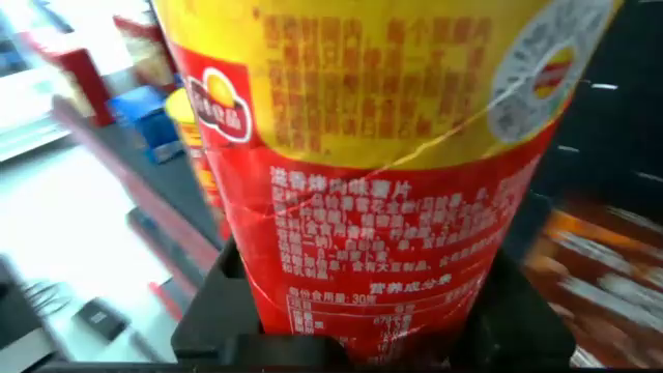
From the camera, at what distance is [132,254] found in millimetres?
1489

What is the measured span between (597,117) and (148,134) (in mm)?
627

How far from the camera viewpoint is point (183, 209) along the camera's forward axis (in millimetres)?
529

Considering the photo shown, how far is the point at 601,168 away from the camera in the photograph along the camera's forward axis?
369mm

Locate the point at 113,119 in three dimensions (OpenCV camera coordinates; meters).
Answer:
(-0.460, -0.141, 0.713)

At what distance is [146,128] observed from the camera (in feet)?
1.85

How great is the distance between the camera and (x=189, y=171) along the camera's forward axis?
0.59 m

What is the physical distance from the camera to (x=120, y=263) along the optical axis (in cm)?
145.9

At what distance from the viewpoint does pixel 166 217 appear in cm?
54.3

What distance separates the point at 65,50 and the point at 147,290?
1.02 meters

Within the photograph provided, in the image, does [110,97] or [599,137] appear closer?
[599,137]

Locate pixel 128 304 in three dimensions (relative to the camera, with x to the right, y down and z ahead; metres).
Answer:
(-0.795, 0.465, 1.328)

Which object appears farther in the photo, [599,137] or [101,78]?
[101,78]

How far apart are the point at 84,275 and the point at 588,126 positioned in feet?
5.81

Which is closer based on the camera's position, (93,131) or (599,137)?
(599,137)

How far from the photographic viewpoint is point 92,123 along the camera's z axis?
2.332 ft

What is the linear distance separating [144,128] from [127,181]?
4.44 inches

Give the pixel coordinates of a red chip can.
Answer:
(383, 155)
